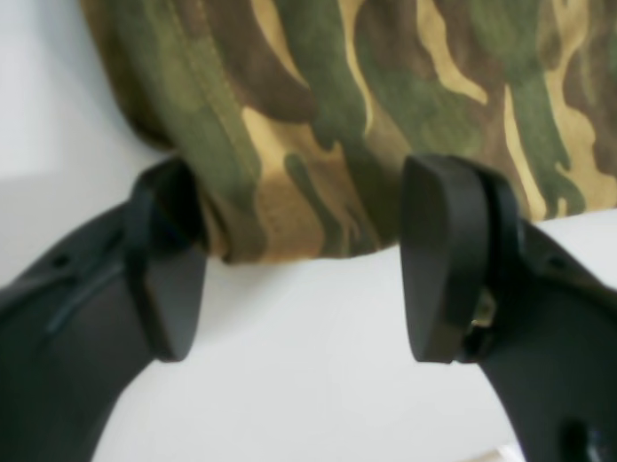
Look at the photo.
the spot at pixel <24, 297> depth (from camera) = 66 millimetres
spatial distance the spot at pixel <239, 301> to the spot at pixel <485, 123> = 85 millimetres
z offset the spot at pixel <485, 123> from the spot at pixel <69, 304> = 66 millimetres
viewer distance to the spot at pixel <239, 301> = 126 millimetres
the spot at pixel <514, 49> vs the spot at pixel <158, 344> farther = the spot at pixel <514, 49>
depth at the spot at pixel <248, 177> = 111 millimetres
